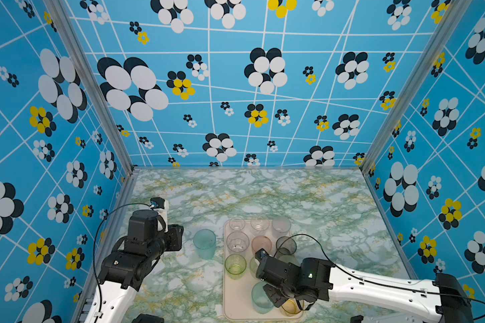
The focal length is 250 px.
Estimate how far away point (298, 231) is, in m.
1.00
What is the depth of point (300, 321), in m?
0.79
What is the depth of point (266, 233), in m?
0.99
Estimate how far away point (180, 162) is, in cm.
125.6
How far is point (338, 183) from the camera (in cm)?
117.1
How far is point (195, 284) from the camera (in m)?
0.87
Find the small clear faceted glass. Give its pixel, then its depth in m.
(259, 224), 0.881 m
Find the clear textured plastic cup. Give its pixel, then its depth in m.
(278, 224), 0.937 m
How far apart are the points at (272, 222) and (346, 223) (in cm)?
33.8
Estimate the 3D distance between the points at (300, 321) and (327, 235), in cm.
35.2
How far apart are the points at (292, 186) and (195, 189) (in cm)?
45.8
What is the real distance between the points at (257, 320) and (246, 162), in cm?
72.4
